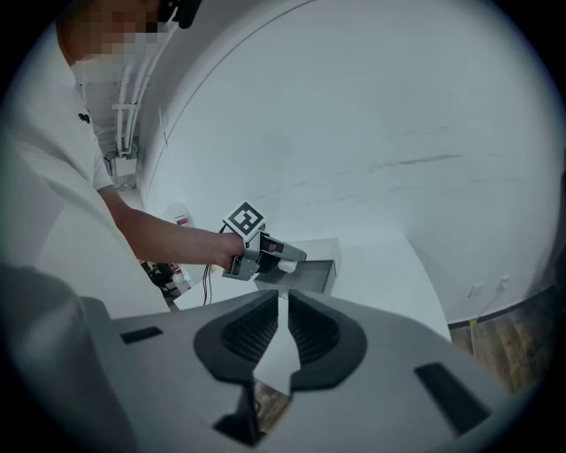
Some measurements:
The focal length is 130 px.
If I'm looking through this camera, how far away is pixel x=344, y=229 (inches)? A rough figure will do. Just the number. 22
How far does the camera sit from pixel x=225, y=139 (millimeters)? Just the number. 696
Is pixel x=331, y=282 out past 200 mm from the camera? Yes.
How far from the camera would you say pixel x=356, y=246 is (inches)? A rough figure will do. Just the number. 20
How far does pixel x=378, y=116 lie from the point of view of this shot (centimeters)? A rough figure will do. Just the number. 34
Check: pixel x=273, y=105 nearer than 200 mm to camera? No.
